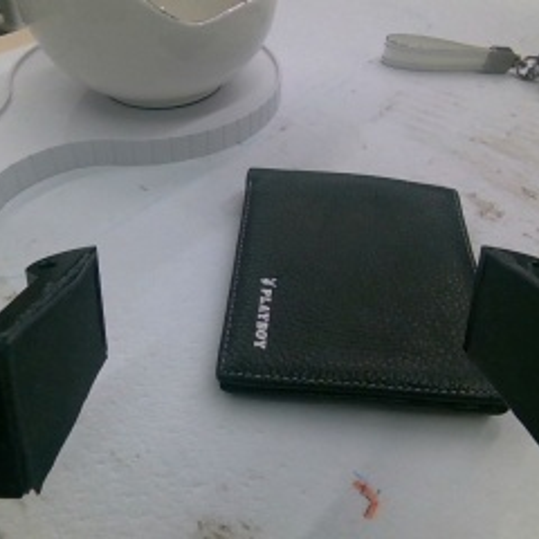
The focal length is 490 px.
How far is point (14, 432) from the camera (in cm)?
7.0
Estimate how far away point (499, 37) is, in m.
0.413
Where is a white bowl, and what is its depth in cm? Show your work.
Location: (153, 50)
Edge pixels: (48, 53), (252, 53)
Size in the image = 252 - 48 = 204 px
Physical size ≈ 10.4 cm
Depth = focal length × physical size / size in the image = 490 × 10.4 / 204 = 25.0 cm
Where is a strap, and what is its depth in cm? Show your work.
Location: (418, 52)
Edge pixels: (385, 49), (515, 62)
Size in the image = √((515 - 385)² + (62 - 49)²) = 131 px
Physical size ≈ 9.3 cm
Depth = focal length × physical size / size in the image = 490 × 9.3 / 131 = 34.8 cm
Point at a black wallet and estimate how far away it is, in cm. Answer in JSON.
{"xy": [353, 272], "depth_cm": 19.6}
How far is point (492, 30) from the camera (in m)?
0.423
